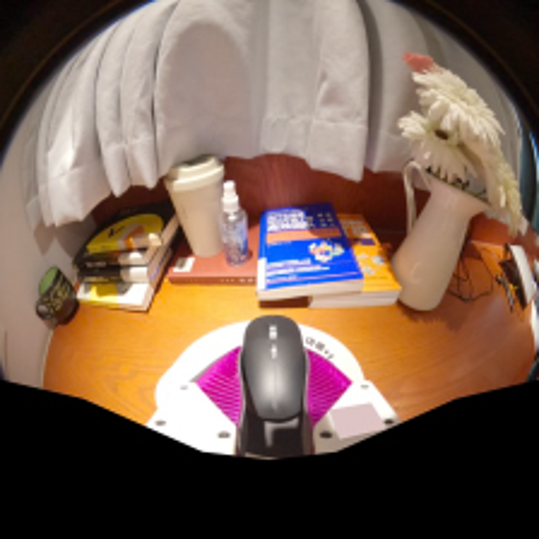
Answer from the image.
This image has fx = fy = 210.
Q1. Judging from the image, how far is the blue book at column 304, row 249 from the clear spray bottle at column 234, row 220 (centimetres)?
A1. 11.5 centimetres.

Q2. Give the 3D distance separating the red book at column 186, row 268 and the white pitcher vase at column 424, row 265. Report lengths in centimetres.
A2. 38.7 centimetres.

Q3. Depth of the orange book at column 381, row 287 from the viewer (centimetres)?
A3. 28.4 centimetres.

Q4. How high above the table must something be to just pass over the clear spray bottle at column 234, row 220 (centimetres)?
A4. 15.1 centimetres.

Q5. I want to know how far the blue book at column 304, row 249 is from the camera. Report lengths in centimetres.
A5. 32.2 centimetres.

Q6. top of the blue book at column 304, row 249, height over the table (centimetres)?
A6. 6.0 centimetres.

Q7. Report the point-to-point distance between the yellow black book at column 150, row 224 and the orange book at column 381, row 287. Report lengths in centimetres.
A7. 39.4 centimetres.

